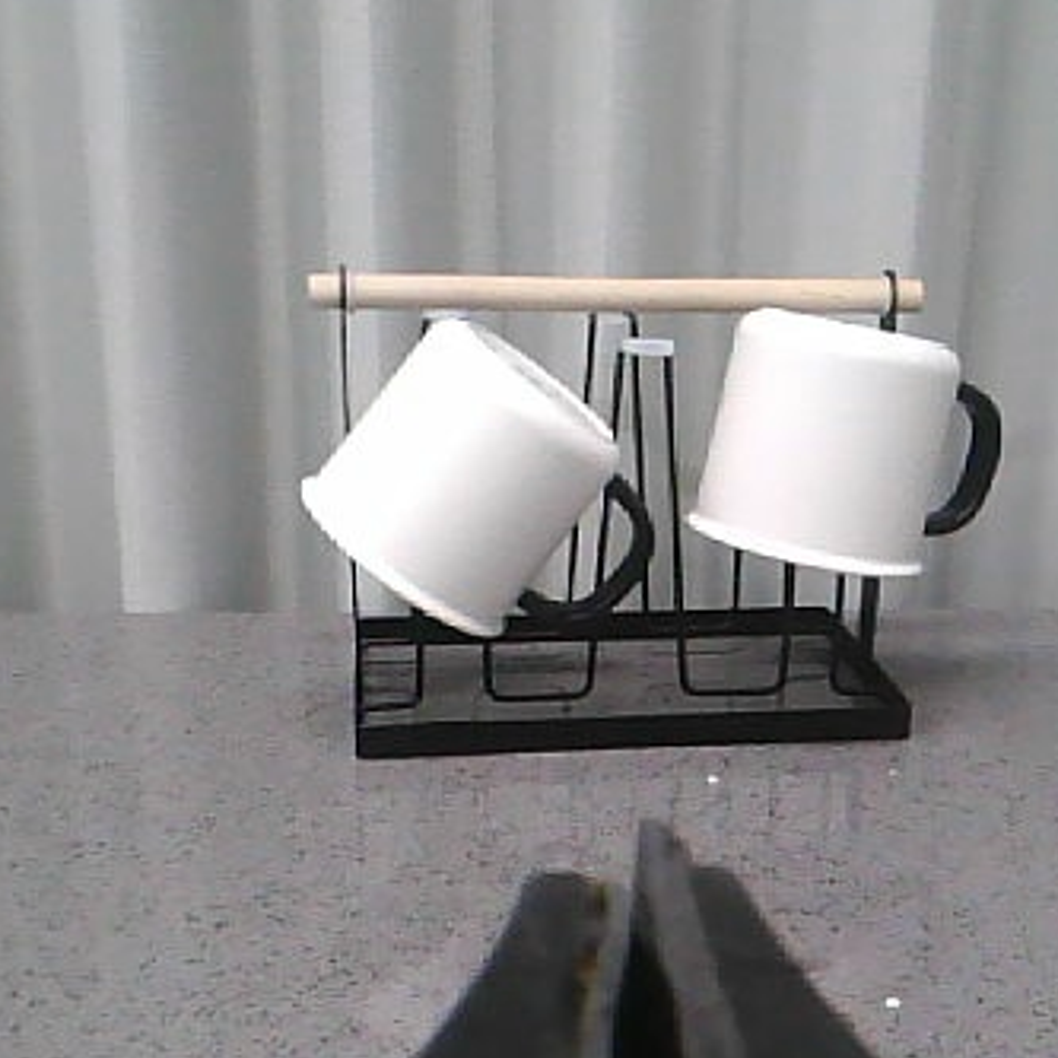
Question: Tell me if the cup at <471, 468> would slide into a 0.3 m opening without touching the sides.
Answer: Yep.

